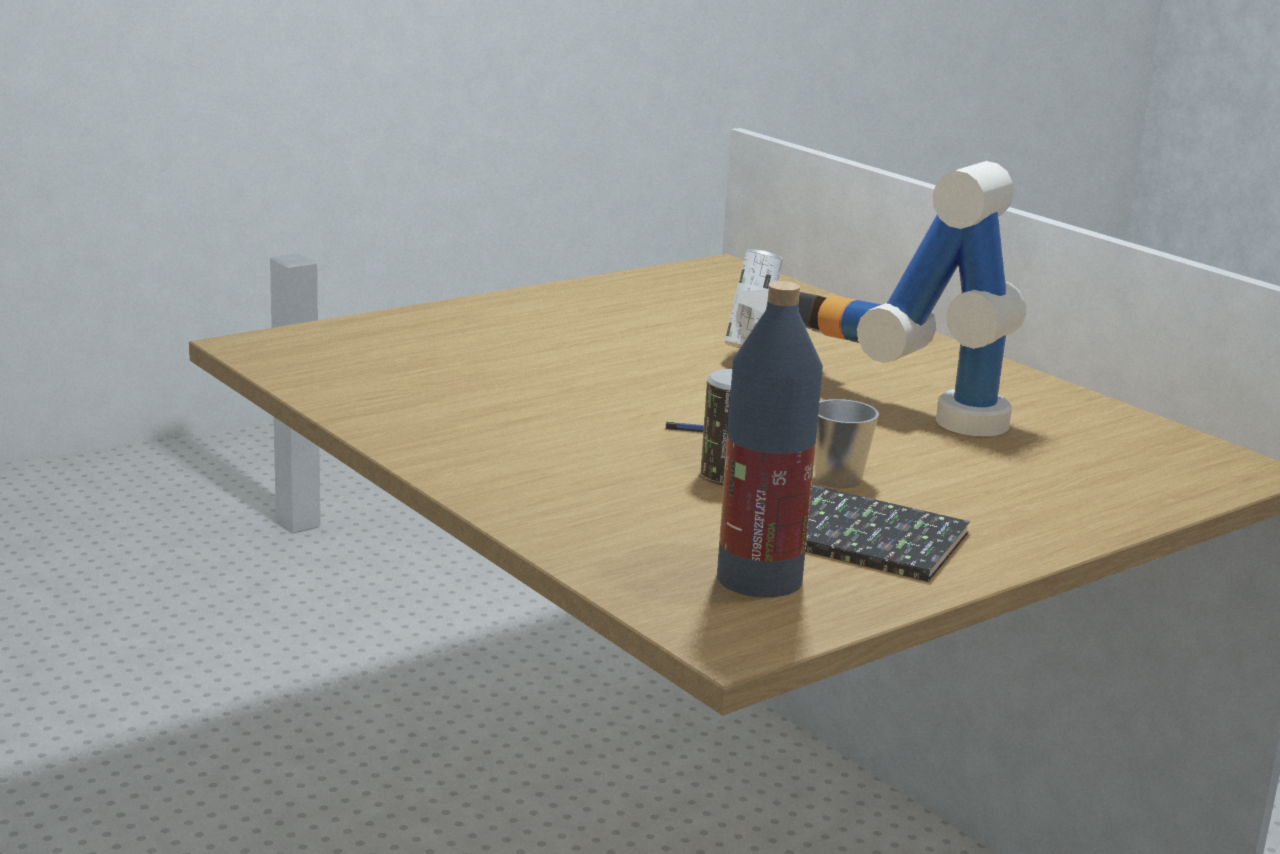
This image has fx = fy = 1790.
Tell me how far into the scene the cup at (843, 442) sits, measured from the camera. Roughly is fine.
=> Roughly 203 centimeters
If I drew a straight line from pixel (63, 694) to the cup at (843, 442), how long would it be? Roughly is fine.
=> Roughly 163 centimeters
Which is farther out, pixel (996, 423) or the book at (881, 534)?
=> Pixel (996, 423)
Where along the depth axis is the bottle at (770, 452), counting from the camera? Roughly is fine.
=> Roughly 173 centimeters
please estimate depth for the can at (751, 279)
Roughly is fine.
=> Roughly 242 centimeters
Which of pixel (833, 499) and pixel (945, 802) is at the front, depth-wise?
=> Pixel (833, 499)
